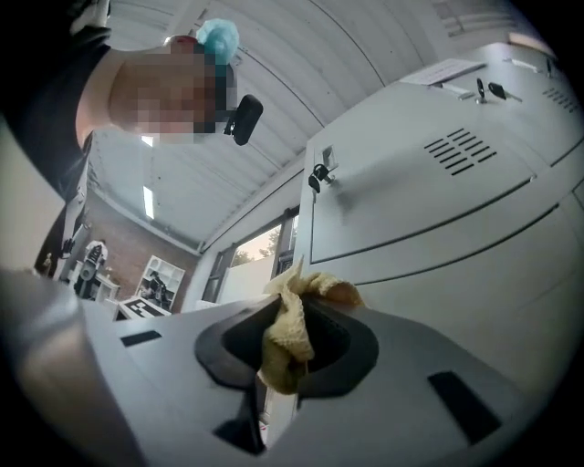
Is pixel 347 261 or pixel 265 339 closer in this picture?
pixel 265 339

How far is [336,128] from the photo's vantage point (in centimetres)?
32.3

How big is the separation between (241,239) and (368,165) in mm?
2937

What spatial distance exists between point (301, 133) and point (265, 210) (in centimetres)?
116.5

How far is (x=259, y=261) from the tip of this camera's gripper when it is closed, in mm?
1927

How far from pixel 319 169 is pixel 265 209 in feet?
6.187

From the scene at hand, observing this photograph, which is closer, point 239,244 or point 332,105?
point 332,105

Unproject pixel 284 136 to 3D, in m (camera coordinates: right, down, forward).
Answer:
(-0.085, -1.030, 1.362)

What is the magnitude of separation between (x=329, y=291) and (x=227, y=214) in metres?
2.850

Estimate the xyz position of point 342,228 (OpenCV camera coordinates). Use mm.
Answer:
(60, -1, 158)

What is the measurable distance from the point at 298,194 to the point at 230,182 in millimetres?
1090

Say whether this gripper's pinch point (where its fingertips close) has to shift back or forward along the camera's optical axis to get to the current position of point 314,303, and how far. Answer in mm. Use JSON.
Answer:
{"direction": "back", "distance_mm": 19}

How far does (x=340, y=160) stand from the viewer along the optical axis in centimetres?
23.2

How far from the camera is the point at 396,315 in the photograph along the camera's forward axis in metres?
0.078

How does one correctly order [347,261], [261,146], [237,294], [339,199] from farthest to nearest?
1. [237,294]
2. [261,146]
3. [339,199]
4. [347,261]

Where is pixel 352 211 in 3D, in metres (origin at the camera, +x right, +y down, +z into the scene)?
(0.074, -0.022, 0.159)

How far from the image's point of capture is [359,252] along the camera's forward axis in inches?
5.09

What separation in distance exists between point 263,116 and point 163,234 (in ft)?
13.072

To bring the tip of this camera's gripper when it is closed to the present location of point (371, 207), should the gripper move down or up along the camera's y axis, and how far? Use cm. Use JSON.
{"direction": "up", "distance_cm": 7.7}

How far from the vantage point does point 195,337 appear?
0.044 m

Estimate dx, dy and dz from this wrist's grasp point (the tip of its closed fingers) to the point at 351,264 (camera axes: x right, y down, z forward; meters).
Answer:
(0.066, -0.019, 0.021)

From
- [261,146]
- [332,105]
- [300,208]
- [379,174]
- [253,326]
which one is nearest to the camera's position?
[253,326]

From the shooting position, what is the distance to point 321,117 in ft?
3.754

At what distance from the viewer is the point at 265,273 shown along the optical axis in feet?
5.541

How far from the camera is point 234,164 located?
1696 millimetres

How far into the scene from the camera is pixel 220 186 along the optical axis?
203.1 cm
